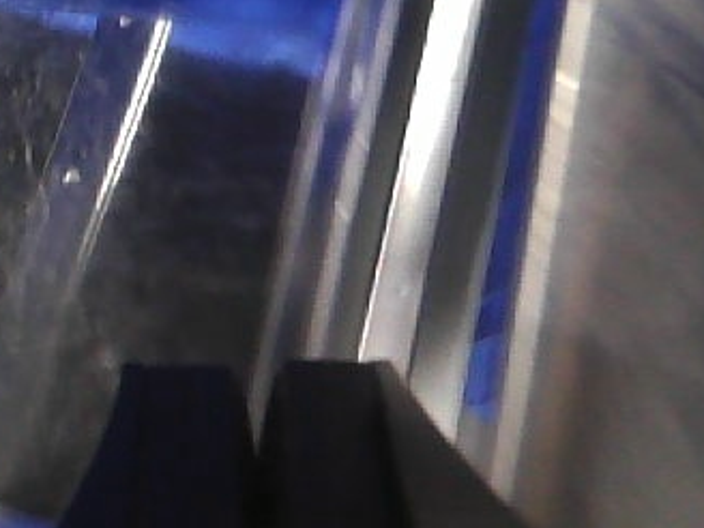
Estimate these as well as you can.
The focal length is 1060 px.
(1) How far does the camera sit from the spot at pixel <625, 239>? Use cm.
Solution: 18.9 cm.
(2) Next: the spot at pixel <284, 376> or the spot at pixel <651, 162>, which is closer to the camera?
Solution: The spot at pixel <284, 376>.
(3) Check which of the spot at pixel <700, 121> and the spot at pixel <202, 490> is farther from the camera.
Solution: The spot at pixel <700, 121>.
